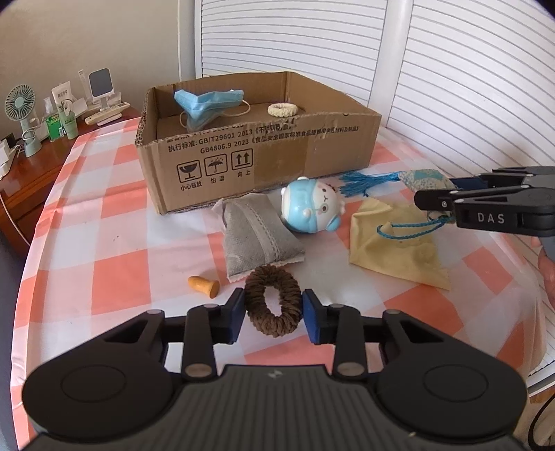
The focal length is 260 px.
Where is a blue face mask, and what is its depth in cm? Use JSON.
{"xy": [203, 108], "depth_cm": 29.9}
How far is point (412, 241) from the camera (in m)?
0.217
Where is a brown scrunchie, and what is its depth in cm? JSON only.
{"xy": [264, 276], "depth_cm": 15.4}
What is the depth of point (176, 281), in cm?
18.8
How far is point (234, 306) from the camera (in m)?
0.115
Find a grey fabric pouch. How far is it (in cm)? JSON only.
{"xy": [257, 238], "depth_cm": 19.1}
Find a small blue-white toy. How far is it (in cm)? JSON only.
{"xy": [313, 207], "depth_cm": 20.0}
